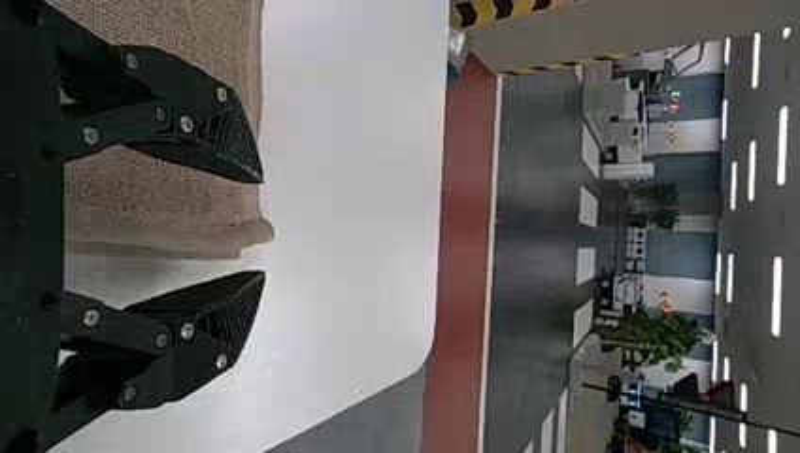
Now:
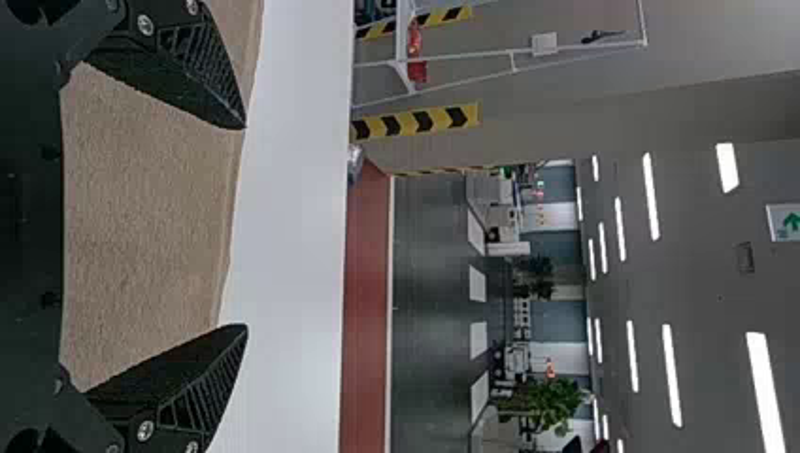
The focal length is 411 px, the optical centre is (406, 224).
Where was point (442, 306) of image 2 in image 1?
[548, 227]
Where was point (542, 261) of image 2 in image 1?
[665, 188]
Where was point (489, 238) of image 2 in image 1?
[605, 159]
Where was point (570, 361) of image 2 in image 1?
[690, 298]
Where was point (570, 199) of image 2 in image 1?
[712, 115]
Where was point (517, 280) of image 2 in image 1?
[634, 208]
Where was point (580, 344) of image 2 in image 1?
[704, 281]
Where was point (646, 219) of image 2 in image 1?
out of view
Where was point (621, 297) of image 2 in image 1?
[769, 229]
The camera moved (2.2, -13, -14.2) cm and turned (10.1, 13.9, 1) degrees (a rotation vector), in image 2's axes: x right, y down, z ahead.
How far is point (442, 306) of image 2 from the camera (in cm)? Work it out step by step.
In image 1: (548, 227)
Lens distortion: small
Corrected for the turn = (548, 227) rotated by (-10.1, -13.9, -1) degrees = (445, 297)
Parallax in y = 297 - 306 = -9 px, too small to triangulate
Depth: about 469.5 cm
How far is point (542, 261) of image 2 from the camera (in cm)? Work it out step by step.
In image 1: (665, 188)
Lens distortion: small
Corrected for the turn = (665, 188) rotated by (-10.1, -13.9, -1) degrees = (542, 258)
Parallax in y = 258 - 261 = -3 px, too small to triangulate
Depth: about 1257.8 cm
